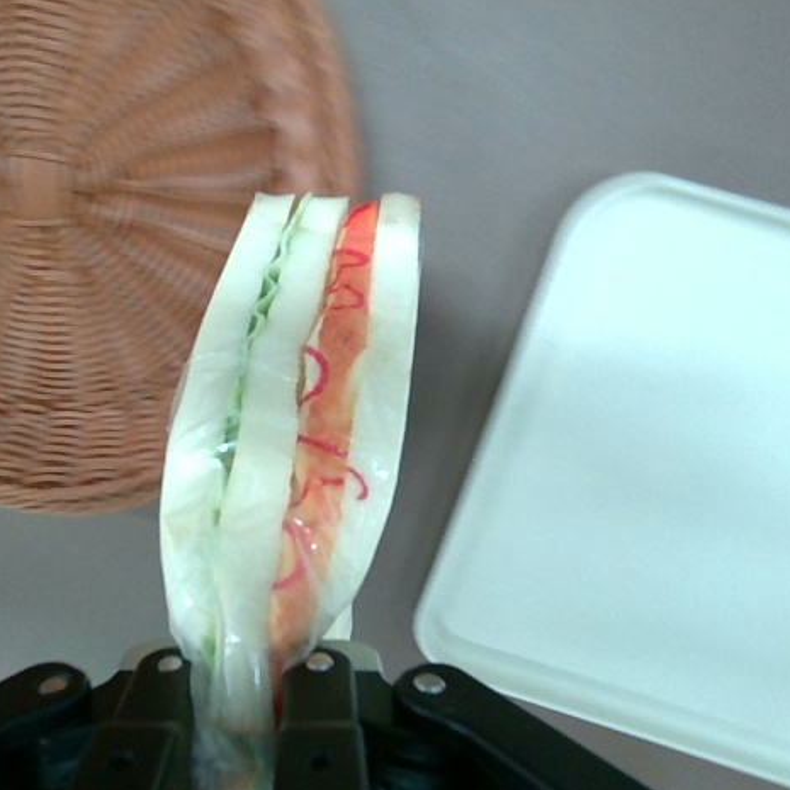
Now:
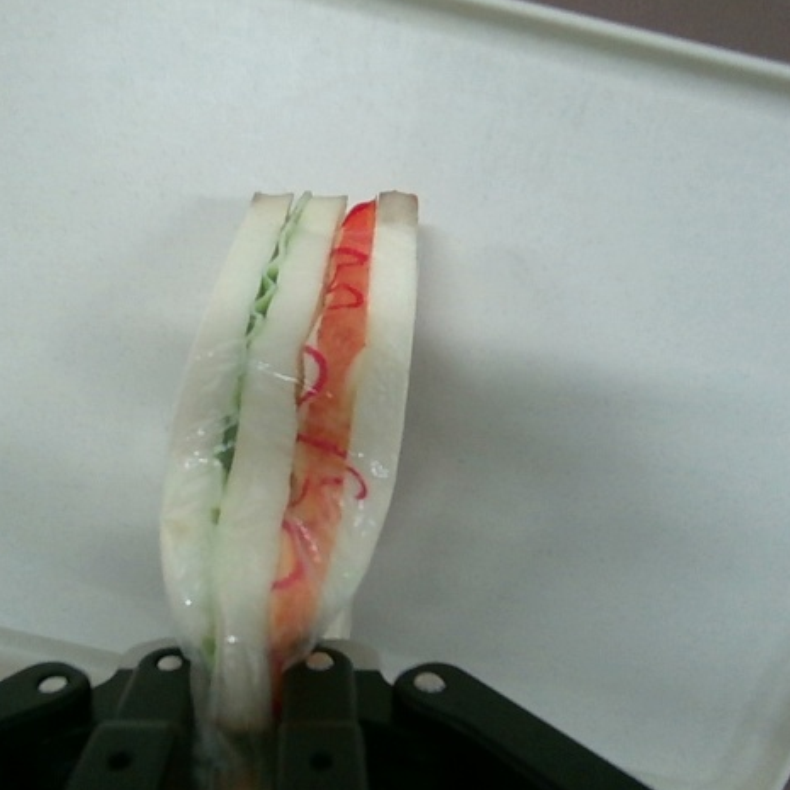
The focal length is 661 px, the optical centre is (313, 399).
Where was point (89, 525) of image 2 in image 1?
[632, 600]
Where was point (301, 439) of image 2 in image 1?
moved
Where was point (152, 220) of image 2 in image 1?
[749, 403]
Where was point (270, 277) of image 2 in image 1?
moved
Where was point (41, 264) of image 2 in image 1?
[654, 424]
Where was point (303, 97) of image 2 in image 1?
out of view
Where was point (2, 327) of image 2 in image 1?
[611, 463]
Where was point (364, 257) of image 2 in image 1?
moved
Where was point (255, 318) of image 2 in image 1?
moved
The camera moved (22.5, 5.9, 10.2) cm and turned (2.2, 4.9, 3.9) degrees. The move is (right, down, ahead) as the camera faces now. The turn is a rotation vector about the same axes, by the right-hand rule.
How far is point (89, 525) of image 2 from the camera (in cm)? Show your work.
Match in image 1: (632, 600)
Lens distortion: small
Without the rotation = (632, 600) rotated by (-2.2, -4.9, -3.9) degrees = (581, 600)
Disparity in x = 581 − 89 = 492 px
Pixels from centre = 581 − 313 = 268 px
Depth = (focal length × move right − pixels from centre × move ahead) ÷ disparity = (661 × 22.5 − 268 × 10.2) ÷ 492 = (14872.5 − 2733.6) ÷ 492 = 12138.9 ÷ 492 = 24.7 cm
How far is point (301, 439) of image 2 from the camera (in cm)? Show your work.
Match in image 1: it moved, so can't triangulate
Depth ≈ 13.1 cm
